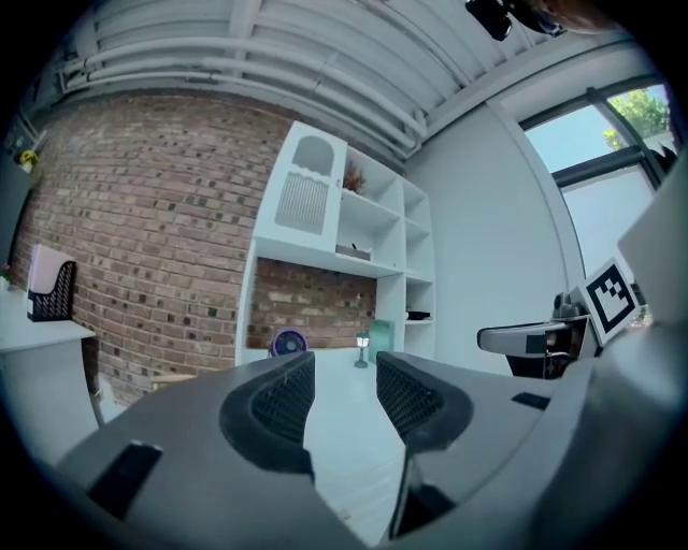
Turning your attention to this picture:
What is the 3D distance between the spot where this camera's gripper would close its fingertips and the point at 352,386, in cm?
60.0

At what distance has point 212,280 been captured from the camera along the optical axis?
637 millimetres

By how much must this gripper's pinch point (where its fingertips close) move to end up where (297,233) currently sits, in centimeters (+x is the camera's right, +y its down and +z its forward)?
(-18.2, -18.9, 44.6)

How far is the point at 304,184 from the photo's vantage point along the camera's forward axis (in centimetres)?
60.8

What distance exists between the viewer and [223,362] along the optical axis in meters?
0.60

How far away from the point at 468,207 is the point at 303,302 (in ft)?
4.16

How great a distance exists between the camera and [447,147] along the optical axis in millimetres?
1119

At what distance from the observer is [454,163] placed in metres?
1.07

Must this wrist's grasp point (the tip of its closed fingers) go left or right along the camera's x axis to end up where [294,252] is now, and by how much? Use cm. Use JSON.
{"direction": "left", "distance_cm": 22.1}

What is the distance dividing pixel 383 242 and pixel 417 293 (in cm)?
41.3

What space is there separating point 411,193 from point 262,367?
1.28m

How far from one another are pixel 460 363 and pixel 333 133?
2014 mm

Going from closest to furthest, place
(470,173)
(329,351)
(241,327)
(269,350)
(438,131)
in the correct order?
(241,327) < (269,350) < (329,351) < (470,173) < (438,131)

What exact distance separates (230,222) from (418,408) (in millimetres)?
956

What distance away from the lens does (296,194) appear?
22.83 inches

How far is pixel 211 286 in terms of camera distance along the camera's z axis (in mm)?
631

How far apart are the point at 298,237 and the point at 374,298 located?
0.71m

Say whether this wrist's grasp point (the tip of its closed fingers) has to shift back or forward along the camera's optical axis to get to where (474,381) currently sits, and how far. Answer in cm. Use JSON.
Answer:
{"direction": "back", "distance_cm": 6.0}

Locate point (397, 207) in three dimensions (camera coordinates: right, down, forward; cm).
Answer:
(30.4, -38.3, 91.3)

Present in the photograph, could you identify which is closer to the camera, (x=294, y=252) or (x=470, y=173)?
(x=294, y=252)

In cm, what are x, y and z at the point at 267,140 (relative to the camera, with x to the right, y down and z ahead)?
(-53.2, -88.7, 85.4)

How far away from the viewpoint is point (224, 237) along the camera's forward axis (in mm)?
688

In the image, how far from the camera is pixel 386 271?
0.81 meters

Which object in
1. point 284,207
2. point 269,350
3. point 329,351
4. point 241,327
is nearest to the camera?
point 241,327

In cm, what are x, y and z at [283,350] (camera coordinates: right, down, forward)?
(-25.5, 32.1, 59.7)

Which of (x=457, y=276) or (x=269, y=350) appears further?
(x=457, y=276)
